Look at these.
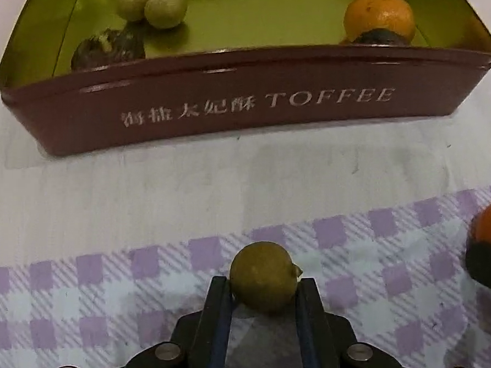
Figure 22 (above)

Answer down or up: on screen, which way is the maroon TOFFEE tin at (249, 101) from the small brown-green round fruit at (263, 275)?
up
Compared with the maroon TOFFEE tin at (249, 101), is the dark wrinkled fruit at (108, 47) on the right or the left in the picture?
left
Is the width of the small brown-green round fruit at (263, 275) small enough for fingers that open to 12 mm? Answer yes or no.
no
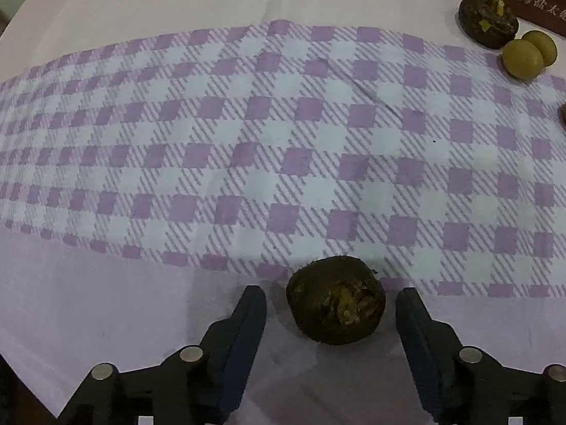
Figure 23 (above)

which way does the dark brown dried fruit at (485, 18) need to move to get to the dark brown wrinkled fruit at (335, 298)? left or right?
left
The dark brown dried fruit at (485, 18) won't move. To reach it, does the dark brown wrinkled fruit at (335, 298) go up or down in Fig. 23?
up
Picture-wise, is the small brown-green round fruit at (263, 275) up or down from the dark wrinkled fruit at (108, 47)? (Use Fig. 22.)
down
